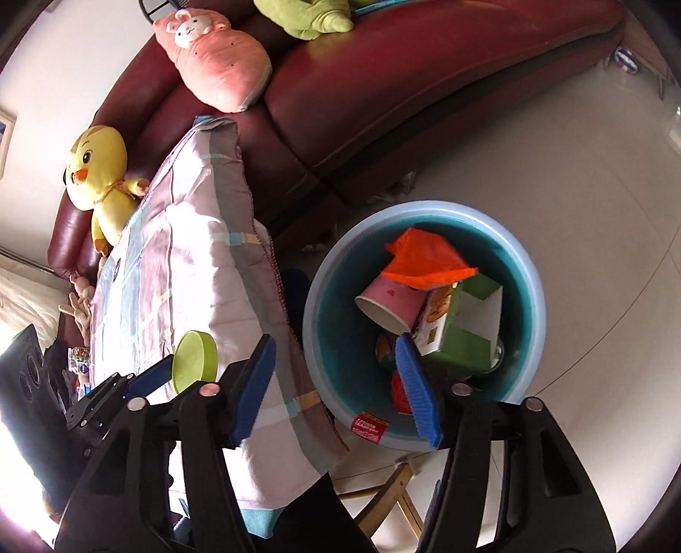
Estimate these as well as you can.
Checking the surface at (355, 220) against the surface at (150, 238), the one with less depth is the surface at (150, 238).
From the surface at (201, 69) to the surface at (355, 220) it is 67.5 cm.
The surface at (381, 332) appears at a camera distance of 39.4 cm.
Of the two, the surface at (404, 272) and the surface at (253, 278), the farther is the surface at (253, 278).
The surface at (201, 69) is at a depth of 49.5 cm.
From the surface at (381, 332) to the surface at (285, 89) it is 56.4 cm.
